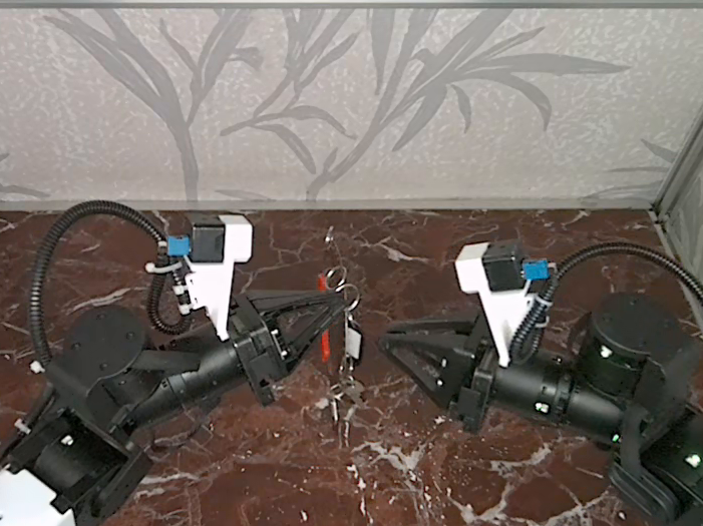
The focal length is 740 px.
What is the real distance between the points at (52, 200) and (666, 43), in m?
0.995
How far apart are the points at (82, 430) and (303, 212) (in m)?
0.740
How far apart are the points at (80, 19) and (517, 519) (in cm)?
87.2
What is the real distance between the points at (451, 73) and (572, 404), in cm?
66.7
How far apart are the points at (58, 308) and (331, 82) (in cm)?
53.3
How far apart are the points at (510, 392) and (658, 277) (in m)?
0.712
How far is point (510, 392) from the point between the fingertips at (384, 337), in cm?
11.6
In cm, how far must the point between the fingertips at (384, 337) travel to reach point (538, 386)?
13.3
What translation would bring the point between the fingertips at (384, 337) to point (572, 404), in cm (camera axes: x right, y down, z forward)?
13.1, 4.4, -8.0
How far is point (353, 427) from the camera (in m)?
0.982
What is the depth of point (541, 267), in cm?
54.5
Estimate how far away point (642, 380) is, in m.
0.503
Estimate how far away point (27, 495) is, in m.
0.514
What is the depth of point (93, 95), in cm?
111.8
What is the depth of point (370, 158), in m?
1.225
